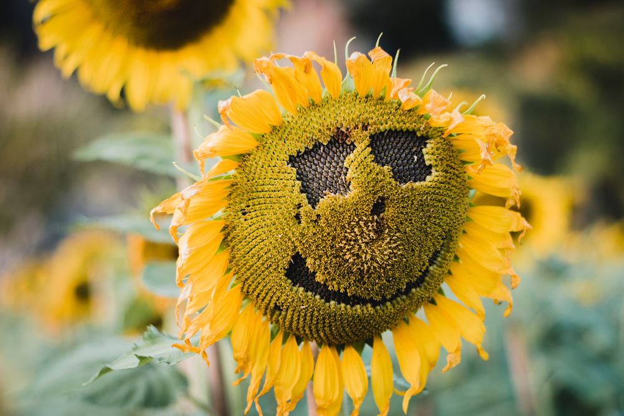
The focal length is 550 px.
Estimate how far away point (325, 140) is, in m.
0.38
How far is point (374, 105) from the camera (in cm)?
38.3
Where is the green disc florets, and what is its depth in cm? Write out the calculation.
Location: (346, 217)
Endpoints: (269, 316), (424, 120)
Span in pixels = sqrt((424 - 269)^2 + (316 - 120)^2) = 250 px
True span: about 17.4 cm
Depth = focal length * true span / span in pixels = 550 * 17.4 / 250 = 38.3 cm
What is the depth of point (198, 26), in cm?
59.8
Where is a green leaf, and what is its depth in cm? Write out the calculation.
Location: (136, 153)
Endpoints: (78, 149), (198, 168)
Span in pixels = sqrt((198 - 78)^2 + (168 - 149)^2) = 121 px
True span: about 12.4 cm
Depth = focal length * true span / span in pixels = 550 * 12.4 / 121 = 56.4 cm
